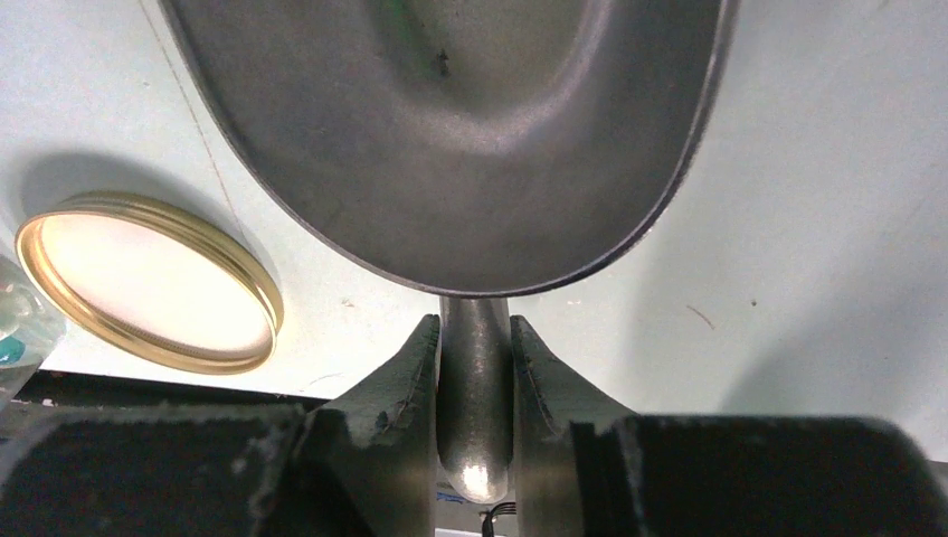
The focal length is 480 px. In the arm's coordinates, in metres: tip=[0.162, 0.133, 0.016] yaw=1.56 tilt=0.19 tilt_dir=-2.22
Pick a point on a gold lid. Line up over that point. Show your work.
Gold lid: pixel (143, 212)
Where the gripper would land: (475, 327)
Error right in the image: about -0.102 m
Error up in the image: about 0.030 m
Image right, in the arm's axes = (cos(yaw), sin(yaw)) = (cos(1.56), sin(1.56)) = (0.011, 1.000)
Image up, in the arm's axes = (-sin(yaw), cos(yaw)) = (-1.000, 0.011)
Move = error right * image right + error up * image up = -0.102 * (0.011, 1.000) + 0.030 * (-1.000, 0.011) = (-0.031, -0.102) m
Goal = tip + move = (0.162, 0.133) + (-0.031, -0.102) = (0.131, 0.031) m
Length of the move = sqrt((-0.031)^2 + (-0.102)^2) = 0.107 m
Already lined up (within 0.02 m)? 0.107 >= 0.02, so no
